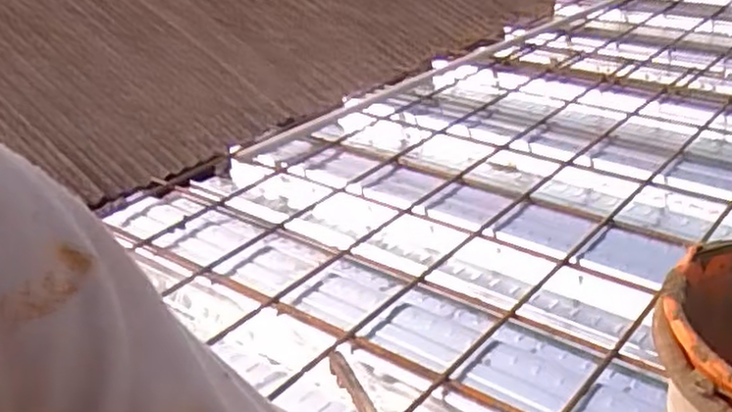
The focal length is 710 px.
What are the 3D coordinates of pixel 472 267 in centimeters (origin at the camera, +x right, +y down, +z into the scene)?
(17.0, 9.6, 110.2)

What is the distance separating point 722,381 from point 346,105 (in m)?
1.197

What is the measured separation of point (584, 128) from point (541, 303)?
53.8 cm

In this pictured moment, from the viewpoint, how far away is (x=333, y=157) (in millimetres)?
1408

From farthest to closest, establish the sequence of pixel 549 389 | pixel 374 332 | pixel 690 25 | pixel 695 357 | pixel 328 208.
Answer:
pixel 690 25 > pixel 328 208 > pixel 374 332 > pixel 549 389 > pixel 695 357

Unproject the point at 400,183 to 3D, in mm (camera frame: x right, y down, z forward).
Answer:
(67, -38, 1280)

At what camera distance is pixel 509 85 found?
164.2cm

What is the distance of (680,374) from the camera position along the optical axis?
0.545 meters

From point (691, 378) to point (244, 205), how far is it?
90.9 cm

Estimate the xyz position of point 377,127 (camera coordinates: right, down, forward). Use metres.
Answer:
(0.031, -0.165, 1.541)

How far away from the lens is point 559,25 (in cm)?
193.6

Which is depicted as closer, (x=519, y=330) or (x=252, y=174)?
(x=519, y=330)

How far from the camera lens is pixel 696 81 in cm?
156.1

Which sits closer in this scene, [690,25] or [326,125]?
[326,125]

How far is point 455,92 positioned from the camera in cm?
163.3

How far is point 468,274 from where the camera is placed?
109.4 centimetres

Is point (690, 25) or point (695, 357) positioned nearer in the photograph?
point (695, 357)

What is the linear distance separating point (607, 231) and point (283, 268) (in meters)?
0.507

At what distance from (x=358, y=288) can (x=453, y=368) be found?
233 mm

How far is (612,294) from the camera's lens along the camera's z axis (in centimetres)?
97.5

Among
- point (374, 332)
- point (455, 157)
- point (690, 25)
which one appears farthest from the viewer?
point (690, 25)

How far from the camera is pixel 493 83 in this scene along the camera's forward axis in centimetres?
165.7

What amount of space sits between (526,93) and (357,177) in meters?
0.504
